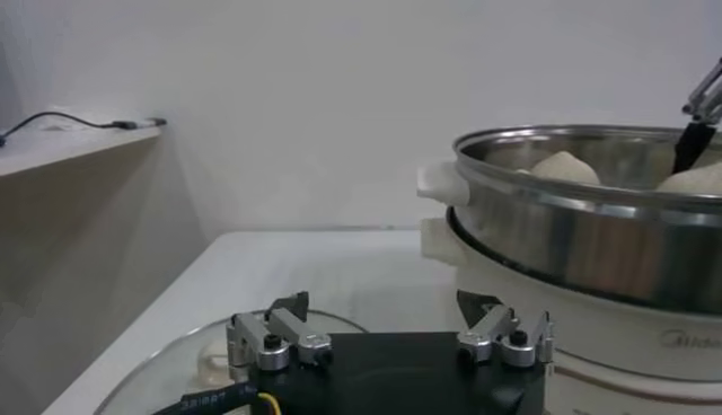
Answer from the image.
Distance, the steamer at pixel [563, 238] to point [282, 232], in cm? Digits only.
56.2

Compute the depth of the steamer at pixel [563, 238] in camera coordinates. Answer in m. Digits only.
0.238

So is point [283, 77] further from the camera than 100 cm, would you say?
no

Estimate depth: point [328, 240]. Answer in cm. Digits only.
67.9

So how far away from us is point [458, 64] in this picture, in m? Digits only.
0.615

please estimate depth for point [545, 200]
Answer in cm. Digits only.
24.0

